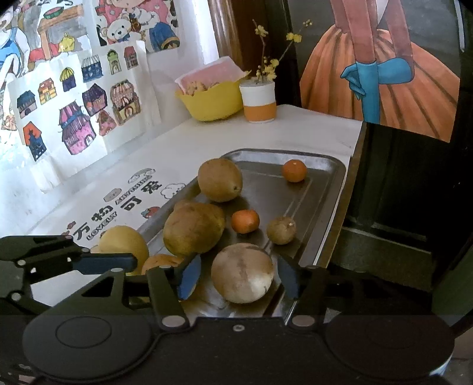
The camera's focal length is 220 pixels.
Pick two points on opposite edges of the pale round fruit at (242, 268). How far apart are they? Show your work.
Real size: about 4.7 cm
Endpoints: (242, 242), (242, 304)
Size in the image = 304 - 242 = 62 px
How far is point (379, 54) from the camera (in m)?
0.467
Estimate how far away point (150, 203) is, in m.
0.318
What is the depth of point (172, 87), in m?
0.548
